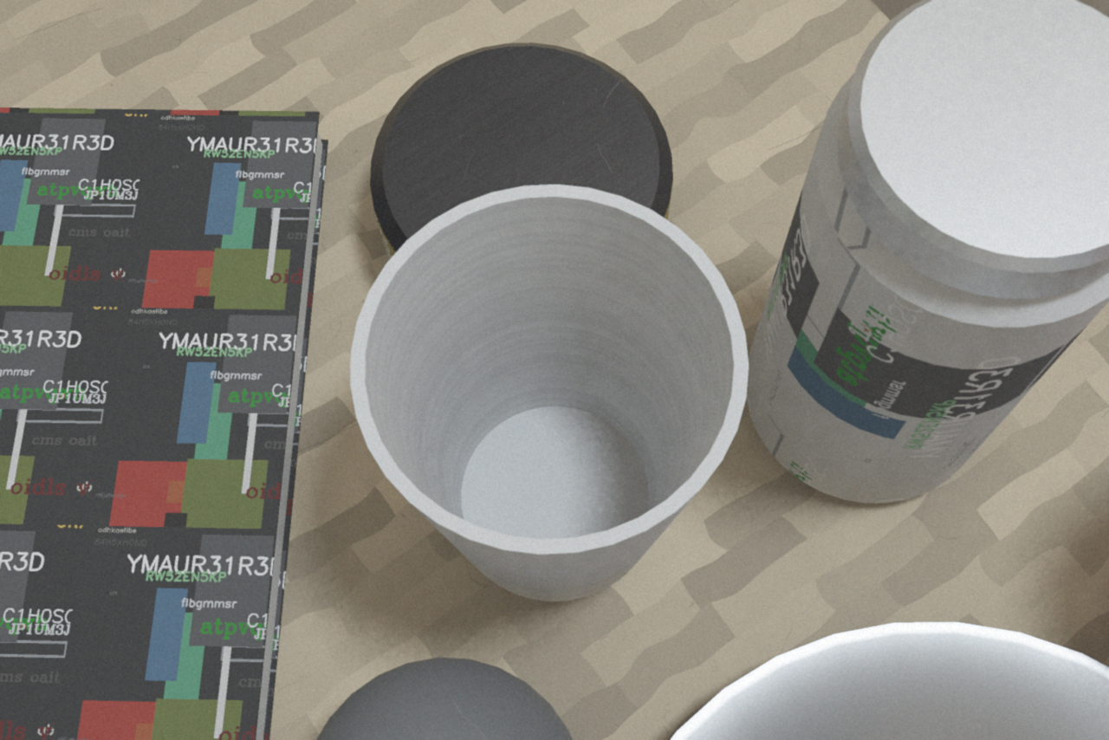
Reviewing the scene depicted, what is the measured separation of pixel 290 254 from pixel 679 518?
13.3 centimetres

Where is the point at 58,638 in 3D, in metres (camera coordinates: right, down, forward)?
(-0.127, 0.069, 0.343)

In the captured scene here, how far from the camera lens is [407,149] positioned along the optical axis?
14.73 inches

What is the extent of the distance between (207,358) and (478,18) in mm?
145

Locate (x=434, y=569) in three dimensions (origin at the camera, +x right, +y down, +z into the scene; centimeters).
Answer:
(-3.3, 5.4, 36.6)

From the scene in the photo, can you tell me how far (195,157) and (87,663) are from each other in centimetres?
14.8

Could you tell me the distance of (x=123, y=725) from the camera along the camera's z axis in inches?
13.19

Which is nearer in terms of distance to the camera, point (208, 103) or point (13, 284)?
point (13, 284)

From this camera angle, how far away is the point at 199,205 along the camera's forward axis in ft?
1.28

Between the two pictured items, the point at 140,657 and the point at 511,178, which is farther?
the point at 511,178

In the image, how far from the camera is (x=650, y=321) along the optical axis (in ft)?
1.05

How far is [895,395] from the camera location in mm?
294

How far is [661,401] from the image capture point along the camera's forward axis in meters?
0.34

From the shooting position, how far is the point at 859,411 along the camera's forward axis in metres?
0.31

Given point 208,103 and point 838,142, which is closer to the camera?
point 838,142

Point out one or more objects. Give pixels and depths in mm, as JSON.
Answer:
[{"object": "jar", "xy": [937, 245], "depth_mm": 240}]

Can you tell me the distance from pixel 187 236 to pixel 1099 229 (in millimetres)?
250

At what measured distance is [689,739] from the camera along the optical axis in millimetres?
329
